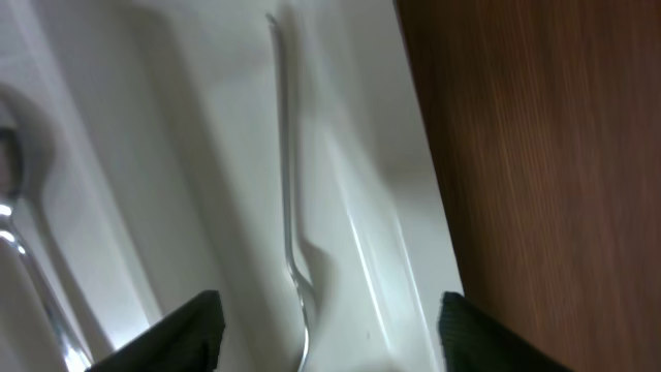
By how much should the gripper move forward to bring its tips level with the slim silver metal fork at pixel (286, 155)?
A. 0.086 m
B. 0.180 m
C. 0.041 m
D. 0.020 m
A. 0.086 m
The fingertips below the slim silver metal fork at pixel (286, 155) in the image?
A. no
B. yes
B. yes
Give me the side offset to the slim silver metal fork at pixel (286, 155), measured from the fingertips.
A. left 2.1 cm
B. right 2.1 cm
A. left 2.1 cm
